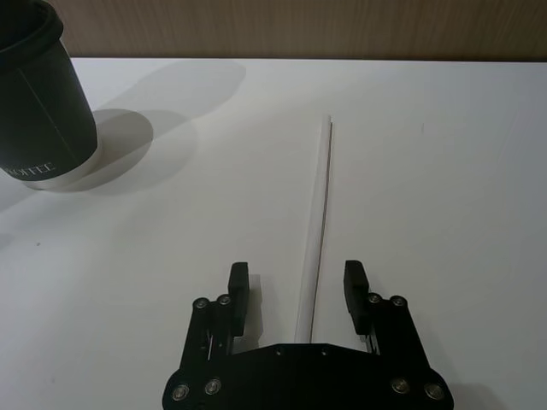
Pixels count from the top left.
Query: The spot at pixel (x=62, y=108) or the spot at pixel (x=165, y=80), farther from camera? Answer in a sentence.
Result: The spot at pixel (x=165, y=80) is deeper.
Query: Camera-to-straw near (x=314, y=213) range (mm)? Answer in a sentence.
Result: The depth is 210 millimeters.
Query: depth from camera for the spot at pixel (x=81, y=359)
In mm, please. Answer in a sentence.
Result: It's 162 millimeters away.
Query: How far from the spot at pixel (x=81, y=359) is the straw near (x=314, y=213) (mm)? Answer in a sentence.
Result: They're about 146 millimeters apart.
Query: The spot at pixel (x=495, y=30) or the spot at pixel (x=410, y=207), farther from camera? Answer in a sentence.
Result: The farther one is the spot at pixel (x=495, y=30).
